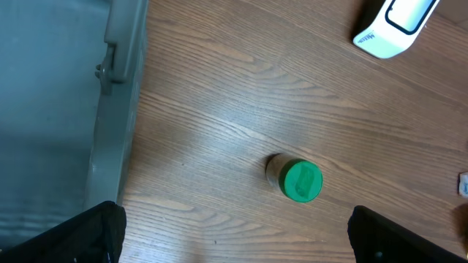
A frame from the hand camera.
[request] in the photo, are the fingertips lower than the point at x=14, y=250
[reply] No.
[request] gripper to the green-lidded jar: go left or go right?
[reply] The green-lidded jar? right.
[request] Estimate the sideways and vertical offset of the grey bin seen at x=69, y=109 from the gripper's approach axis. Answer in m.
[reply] Move 0.254 m left and 0.055 m down.
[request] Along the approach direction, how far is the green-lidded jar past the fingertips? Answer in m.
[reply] 0.224 m forward.
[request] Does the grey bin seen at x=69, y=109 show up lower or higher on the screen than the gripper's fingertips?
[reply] In the image, the grey bin seen at x=69, y=109 appears higher than the gripper's fingertips.
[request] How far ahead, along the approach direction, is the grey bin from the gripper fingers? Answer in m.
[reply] Roughly 0.266 m ahead of the tips.
